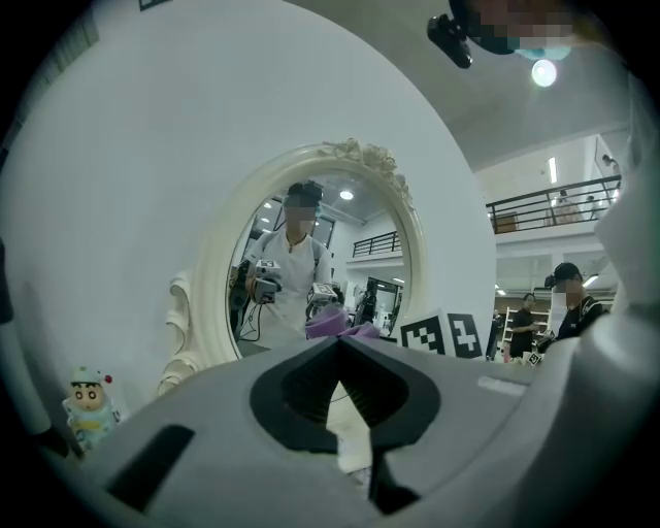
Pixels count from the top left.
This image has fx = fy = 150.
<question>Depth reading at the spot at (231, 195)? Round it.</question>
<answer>22 cm</answer>
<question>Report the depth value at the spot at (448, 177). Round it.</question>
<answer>61 cm</answer>
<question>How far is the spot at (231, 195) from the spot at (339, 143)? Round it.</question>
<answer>26 cm</answer>
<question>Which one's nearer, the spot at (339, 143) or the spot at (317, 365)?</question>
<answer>The spot at (317, 365)</answer>
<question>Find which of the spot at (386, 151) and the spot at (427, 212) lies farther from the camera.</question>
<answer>The spot at (427, 212)</answer>
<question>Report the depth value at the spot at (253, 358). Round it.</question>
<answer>7 cm</answer>
